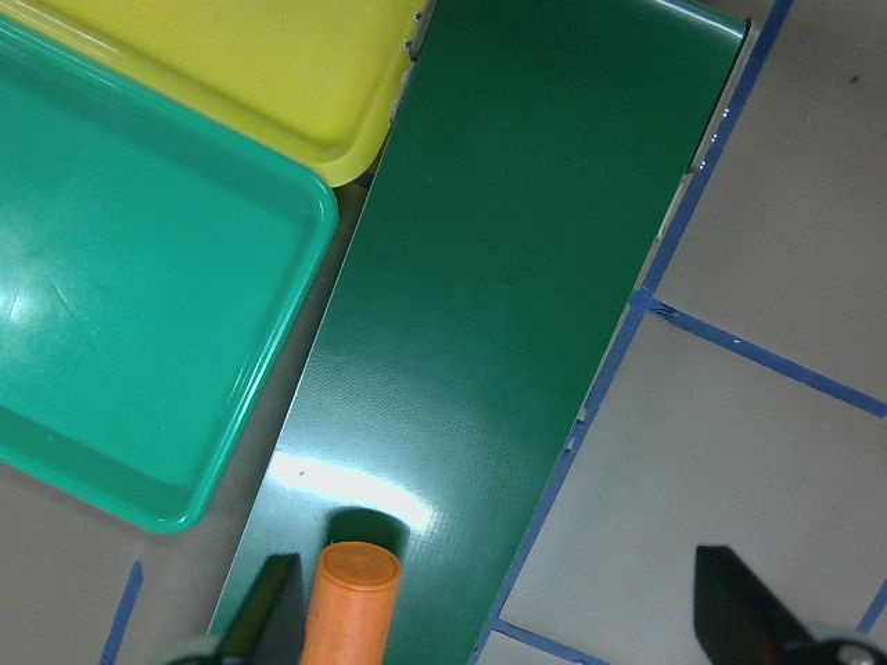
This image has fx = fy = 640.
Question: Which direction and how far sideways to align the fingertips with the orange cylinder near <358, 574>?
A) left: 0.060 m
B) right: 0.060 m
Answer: A

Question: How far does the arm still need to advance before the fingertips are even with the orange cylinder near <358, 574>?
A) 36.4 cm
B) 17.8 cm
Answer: B

